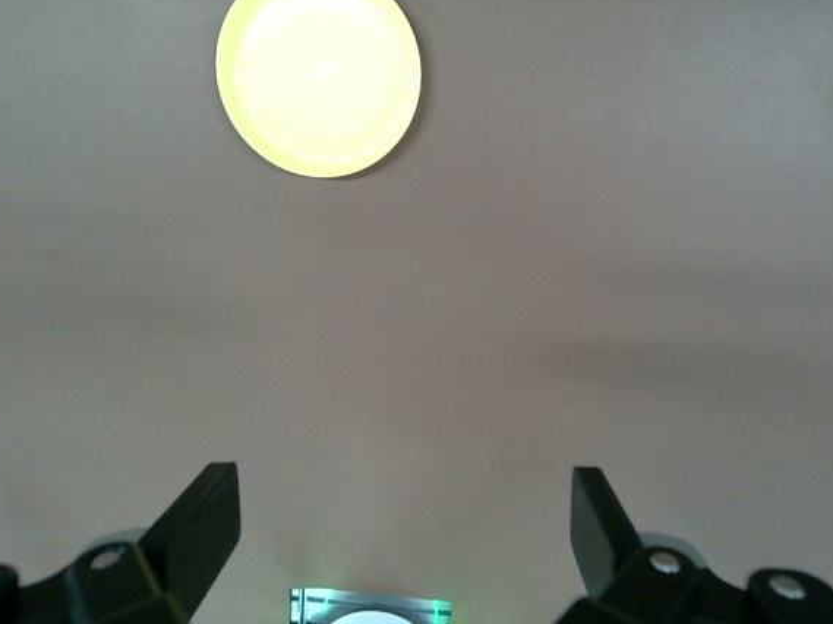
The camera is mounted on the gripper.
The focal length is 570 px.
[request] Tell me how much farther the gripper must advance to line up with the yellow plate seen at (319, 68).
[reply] Roughly 38.3 cm.
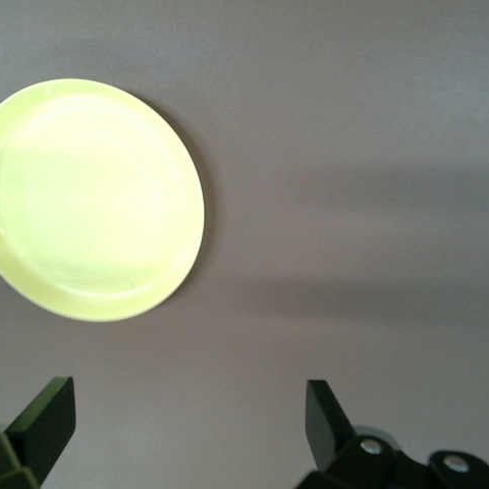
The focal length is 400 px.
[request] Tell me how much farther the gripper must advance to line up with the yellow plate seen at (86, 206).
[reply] Roughly 15.4 cm.
